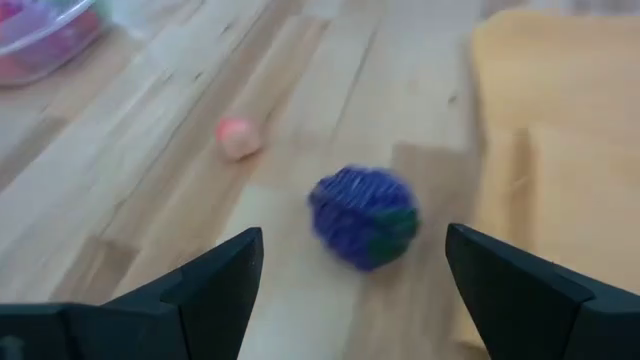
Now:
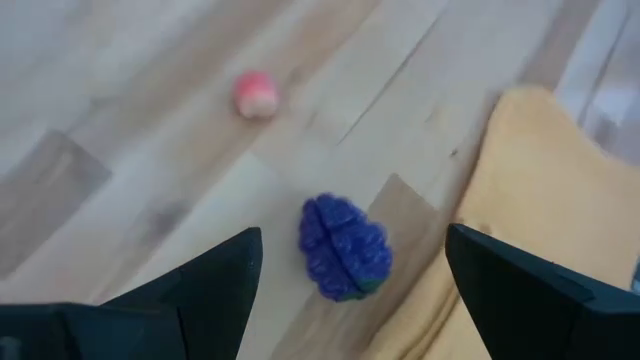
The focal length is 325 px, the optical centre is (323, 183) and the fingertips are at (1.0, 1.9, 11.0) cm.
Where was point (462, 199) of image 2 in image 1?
[483, 126]
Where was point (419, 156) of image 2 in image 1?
[415, 117]
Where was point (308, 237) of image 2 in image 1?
[325, 223]
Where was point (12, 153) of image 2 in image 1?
[63, 266]
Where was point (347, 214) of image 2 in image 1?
[354, 178]
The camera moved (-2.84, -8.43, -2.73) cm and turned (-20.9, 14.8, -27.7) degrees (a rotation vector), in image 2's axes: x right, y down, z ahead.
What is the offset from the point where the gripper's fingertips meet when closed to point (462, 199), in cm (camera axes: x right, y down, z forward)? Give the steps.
Same point in image 1: (483, 126)
Lens distortion: small
Without the rotation = (483, 126) rotated by (20.9, -14.8, 27.7) degrees = (436, 73)
Disparity in y = 73 - 199 = -126 px
Pixels from centre = 73 - 183 = -110 px
Depth = (focal length · move down - pixels from centre · move ahead) / disparity = (325 · (-8.43) - (-110) · (-2.73)) / (-126) = (-2739.75 - 300.3) / (-126) = -3040.05 / (-126) = 24.1 cm
Right of the camera = (x - centre x) · depth / focal length = (462 - 323) · 24.1 / 325 = 10.3 cm
Down from the camera = (y - centre y) · depth / focal length = (199 - 183) · 24.1 / 325 = 1.2 cm
Offset = (right, down, depth) - fingertips = (10.3, 1.2, 24.1) - (1.0, 1.9, 11.0) = (9.3, -0.7, 13.1) cm
Between the fingers? no
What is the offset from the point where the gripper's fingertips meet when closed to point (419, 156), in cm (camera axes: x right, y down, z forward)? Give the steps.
Same point in image 1: (415, 117)
Lens distortion: small
Without the rotation = (415, 117) rotated by (20.9, -14.8, 27.7) degrees = (388, 27)
Disparity in y = 27 - 156 = -129 px
Pixels from centre = 27 - 183 = -156 px
Depth = (focal length · move down - pixels from centre · move ahead) / disparity = (325 · (-8.43) - (-156) · (-2.73)) / (-129) = (-2739.75 - 425.88) / (-129) = -3165.63 / (-129) = 24.5 cm
Right of the camera = (x - centre x) · depth / focal length = (419 - 323) · 24.5 / 325 = 7.2 cm
Down from the camera = (y - centre y) · depth / focal length = (156 - 183) · 24.5 / 325 = -2.0 cm
Offset = (right, down, depth) - fingertips = (7.2, -2.0, 24.5) - (1.0, 1.9, 11.0) = (6.2, -3.9, 13.5) cm
Between the fingers? no
